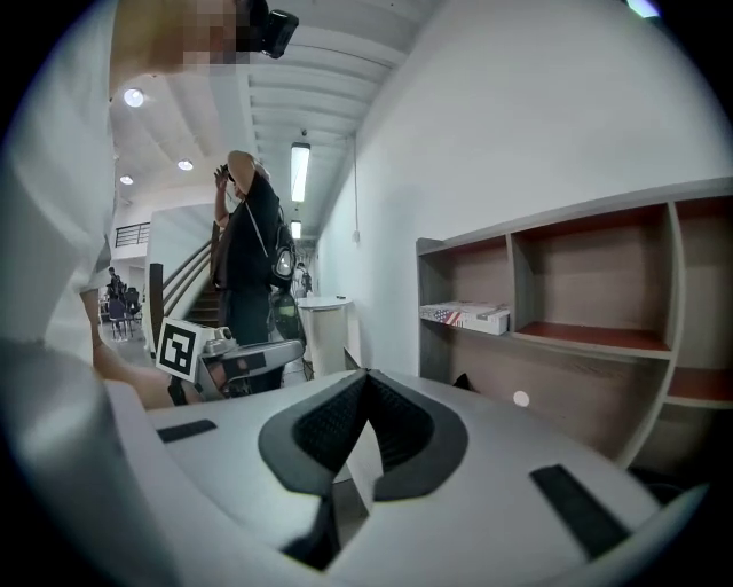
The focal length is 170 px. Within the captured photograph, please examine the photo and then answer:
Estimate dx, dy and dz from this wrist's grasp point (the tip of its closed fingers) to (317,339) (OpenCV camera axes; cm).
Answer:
(-39.6, 35.2, 123.5)

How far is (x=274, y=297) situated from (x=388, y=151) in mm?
1208

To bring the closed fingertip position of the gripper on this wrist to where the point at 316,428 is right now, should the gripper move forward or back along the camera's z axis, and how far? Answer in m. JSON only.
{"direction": "back", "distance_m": 0.043}

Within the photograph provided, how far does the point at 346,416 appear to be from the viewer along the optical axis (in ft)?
0.27

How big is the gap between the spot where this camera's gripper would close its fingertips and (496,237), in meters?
0.41

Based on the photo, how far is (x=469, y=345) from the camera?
521 millimetres

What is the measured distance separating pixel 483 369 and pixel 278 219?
1243 mm

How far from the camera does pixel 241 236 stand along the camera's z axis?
0.77 meters

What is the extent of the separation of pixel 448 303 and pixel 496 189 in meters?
0.38

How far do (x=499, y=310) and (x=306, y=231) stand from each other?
3736mm

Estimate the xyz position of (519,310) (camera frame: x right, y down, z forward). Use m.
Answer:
(0.312, 0.041, 0.285)

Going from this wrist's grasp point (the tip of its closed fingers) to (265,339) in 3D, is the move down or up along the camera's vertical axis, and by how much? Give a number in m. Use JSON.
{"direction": "down", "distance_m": 0.231}

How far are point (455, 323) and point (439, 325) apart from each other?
0.20m

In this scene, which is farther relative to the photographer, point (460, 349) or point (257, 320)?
point (257, 320)

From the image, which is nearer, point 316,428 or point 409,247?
point 316,428

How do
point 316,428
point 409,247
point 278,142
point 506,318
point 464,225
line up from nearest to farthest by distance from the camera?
point 316,428 < point 506,318 < point 464,225 < point 409,247 < point 278,142

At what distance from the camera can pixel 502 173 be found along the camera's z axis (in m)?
0.36

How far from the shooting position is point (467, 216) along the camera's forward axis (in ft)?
1.65

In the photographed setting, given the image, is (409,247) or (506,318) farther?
(409,247)

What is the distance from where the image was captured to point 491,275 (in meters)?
0.43

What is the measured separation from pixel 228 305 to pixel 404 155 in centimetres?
122.2

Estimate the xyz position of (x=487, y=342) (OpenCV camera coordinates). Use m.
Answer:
(0.369, 0.161, 0.457)

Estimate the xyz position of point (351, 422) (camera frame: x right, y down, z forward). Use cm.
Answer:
(-0.9, 7.6, 8.5)

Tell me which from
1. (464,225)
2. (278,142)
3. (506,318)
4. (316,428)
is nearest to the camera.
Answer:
(316,428)

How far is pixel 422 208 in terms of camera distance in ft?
2.38

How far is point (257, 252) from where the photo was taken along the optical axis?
84.2 cm

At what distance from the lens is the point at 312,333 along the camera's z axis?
134.4 centimetres
